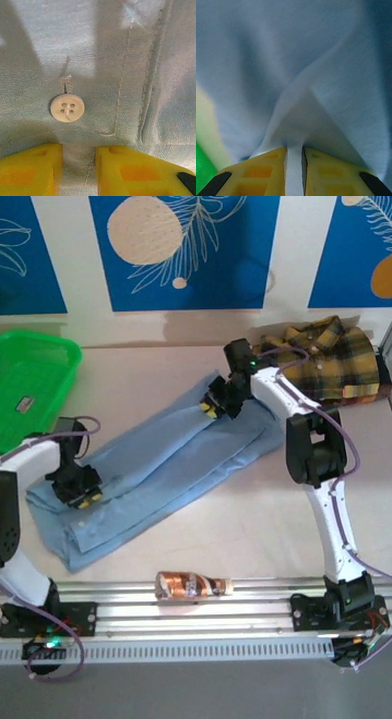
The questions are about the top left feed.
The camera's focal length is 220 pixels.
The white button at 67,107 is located 0.025 m from the end effector's fingertips.
